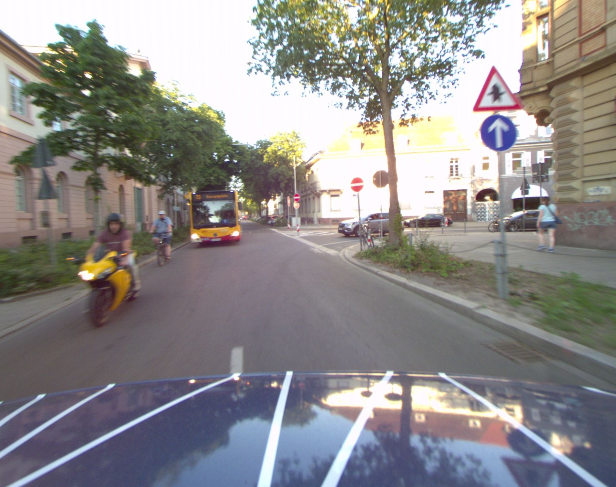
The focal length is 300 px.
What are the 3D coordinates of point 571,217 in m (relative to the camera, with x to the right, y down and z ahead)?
(7.63, -0.80, 9.10)

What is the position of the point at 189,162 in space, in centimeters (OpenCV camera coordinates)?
(-943, -645, 2254)

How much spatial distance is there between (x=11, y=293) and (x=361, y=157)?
34.0 metres

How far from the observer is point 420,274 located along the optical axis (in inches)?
276

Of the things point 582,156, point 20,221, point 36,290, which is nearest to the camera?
point 36,290

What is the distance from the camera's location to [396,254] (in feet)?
30.3

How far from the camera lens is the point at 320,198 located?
1479 inches

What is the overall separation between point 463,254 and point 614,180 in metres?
3.96

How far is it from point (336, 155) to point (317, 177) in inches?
170

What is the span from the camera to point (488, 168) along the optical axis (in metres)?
38.3

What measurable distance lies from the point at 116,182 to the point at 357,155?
25146mm

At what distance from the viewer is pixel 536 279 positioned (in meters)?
6.21

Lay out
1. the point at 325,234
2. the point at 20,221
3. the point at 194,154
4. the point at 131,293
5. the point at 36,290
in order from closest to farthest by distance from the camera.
the point at 131,293, the point at 36,290, the point at 20,221, the point at 194,154, the point at 325,234

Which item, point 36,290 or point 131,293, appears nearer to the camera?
point 131,293

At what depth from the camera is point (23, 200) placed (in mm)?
13739

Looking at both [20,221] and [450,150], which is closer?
[20,221]

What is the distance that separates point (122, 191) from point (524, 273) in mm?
26819

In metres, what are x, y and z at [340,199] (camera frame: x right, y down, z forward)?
(3.90, -5.52, 36.33)

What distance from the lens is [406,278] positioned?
23.0 ft

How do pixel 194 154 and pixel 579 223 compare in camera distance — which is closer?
pixel 579 223

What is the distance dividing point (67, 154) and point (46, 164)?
2.65 m

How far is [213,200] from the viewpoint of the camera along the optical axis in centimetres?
1492

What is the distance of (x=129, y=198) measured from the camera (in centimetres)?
2471
